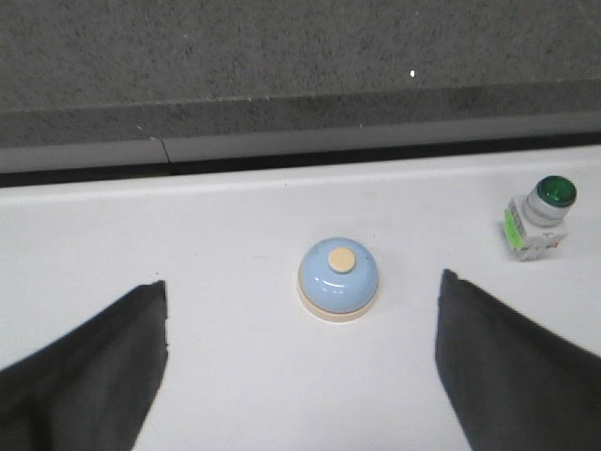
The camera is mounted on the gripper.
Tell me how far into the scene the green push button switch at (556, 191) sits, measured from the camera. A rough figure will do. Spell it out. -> thirty-two centimetres
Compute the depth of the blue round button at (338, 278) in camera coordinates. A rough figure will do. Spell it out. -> thirty-three centimetres
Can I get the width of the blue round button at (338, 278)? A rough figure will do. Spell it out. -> six centimetres
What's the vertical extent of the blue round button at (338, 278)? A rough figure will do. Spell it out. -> four centimetres
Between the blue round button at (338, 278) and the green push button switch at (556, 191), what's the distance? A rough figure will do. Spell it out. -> sixteen centimetres
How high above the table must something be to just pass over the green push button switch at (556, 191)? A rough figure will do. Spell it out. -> eight centimetres
